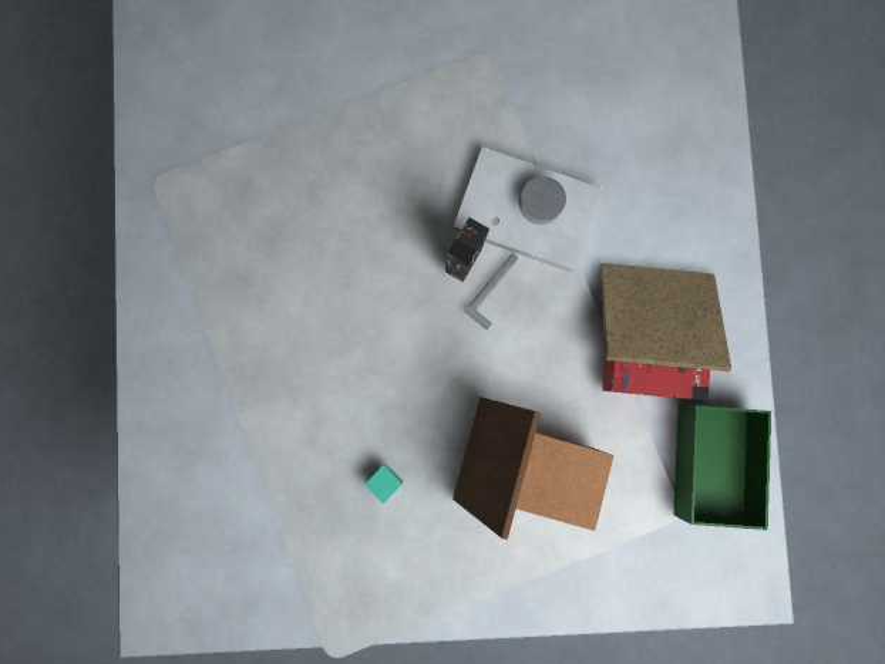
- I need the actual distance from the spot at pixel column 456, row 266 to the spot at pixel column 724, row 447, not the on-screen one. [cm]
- 32.3 cm.
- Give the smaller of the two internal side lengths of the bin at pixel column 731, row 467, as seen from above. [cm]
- 6.5 cm.
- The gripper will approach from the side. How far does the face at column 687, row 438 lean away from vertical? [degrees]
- 1 deg.
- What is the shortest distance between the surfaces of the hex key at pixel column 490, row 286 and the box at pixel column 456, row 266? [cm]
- 1.9 cm.
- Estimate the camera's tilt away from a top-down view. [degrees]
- 5 deg.
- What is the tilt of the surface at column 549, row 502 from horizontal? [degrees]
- 0 deg.
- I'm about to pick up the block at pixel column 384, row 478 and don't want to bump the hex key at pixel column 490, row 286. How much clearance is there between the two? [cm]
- 16.6 cm.
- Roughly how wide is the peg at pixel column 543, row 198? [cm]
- 4.4 cm.
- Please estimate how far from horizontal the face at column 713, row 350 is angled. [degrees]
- 29 deg.
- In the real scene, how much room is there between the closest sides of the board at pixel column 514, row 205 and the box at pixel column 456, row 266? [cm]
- 0.6 cm.
